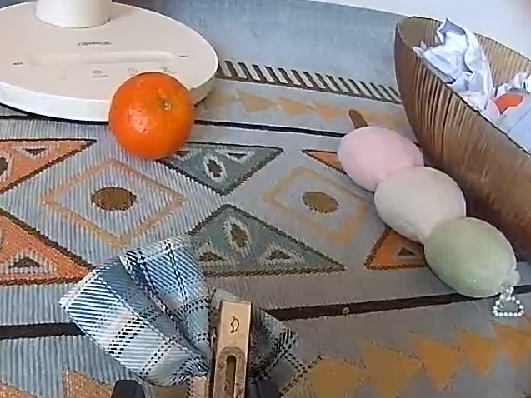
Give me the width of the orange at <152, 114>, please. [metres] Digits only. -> 0.038
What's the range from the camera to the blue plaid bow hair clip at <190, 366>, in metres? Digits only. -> 0.125
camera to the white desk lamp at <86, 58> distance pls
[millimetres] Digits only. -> 264
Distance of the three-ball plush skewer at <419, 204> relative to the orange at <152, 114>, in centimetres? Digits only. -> 12.6
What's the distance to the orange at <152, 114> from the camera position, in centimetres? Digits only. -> 21.5
